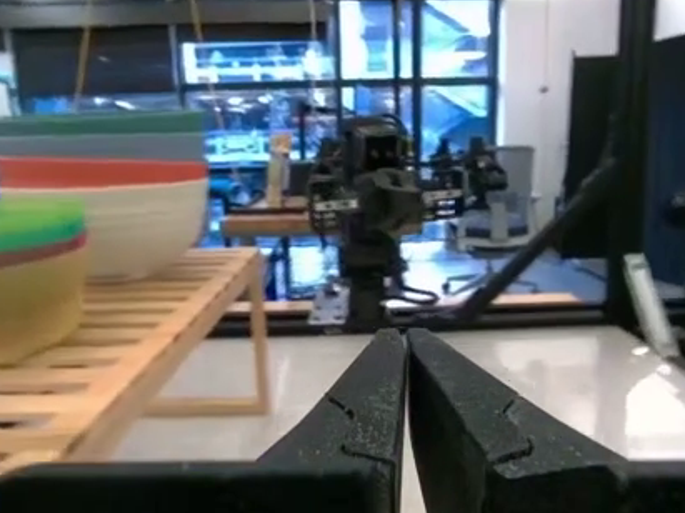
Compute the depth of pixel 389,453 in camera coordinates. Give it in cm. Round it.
6 cm
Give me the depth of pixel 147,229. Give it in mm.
394 mm
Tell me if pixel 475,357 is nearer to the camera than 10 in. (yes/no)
no
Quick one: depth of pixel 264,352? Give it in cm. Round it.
56 cm
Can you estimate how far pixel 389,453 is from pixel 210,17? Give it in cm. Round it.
459 cm
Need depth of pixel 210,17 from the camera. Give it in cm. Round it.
414 cm
